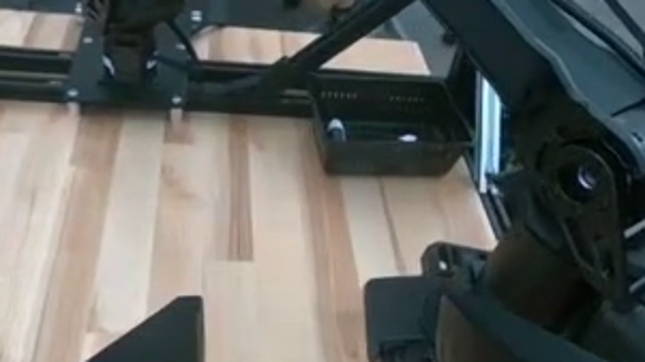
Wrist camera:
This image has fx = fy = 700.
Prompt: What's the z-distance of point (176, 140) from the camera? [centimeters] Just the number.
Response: 71.0

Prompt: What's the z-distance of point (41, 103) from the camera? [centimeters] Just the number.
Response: 72.1

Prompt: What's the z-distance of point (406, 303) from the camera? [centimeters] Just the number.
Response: 41.8

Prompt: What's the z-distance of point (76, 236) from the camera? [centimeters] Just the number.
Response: 58.4

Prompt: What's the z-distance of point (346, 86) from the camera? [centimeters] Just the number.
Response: 74.9

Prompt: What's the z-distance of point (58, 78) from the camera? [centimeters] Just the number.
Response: 73.4

